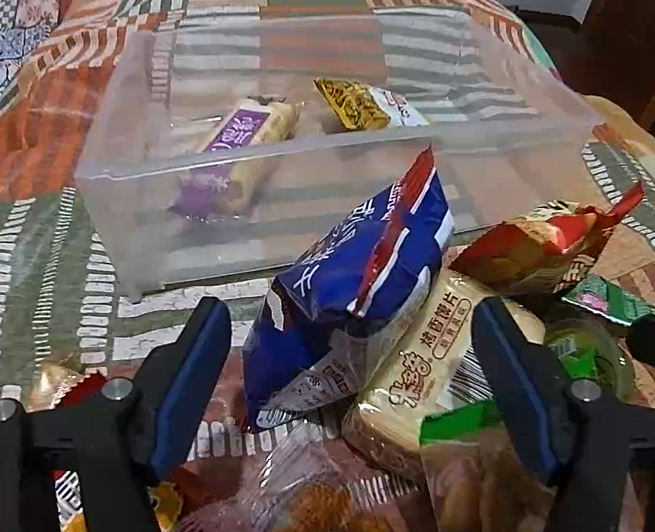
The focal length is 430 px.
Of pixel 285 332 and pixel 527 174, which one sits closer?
pixel 285 332

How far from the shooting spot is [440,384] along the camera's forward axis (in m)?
0.14

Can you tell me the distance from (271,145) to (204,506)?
0.13m

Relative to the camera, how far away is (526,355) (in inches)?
3.41

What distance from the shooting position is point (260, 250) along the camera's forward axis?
199 millimetres

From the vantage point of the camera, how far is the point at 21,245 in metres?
0.20

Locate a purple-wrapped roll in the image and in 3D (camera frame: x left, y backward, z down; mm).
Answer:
(239, 149), at (33, -154, -43)

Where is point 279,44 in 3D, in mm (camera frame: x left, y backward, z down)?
(38, -285, -162)

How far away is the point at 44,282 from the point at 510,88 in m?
0.32

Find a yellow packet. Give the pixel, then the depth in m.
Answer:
[358, 103], 0.262 m

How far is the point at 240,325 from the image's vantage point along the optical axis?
0.19 meters

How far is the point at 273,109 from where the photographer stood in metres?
0.26

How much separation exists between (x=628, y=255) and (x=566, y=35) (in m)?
2.30

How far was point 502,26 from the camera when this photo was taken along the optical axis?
439 mm

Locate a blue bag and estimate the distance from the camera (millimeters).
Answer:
[351,288], 103 millimeters

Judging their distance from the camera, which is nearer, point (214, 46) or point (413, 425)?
point (413, 425)

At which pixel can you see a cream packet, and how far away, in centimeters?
[420,350], 14.8 centimeters

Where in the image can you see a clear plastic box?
[128,163]

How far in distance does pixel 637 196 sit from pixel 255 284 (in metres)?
0.19

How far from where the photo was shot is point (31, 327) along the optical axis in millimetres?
179

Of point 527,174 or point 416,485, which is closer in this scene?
point 416,485

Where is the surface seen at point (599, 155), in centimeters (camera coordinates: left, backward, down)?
(-21.9, -28.5, -8.1)
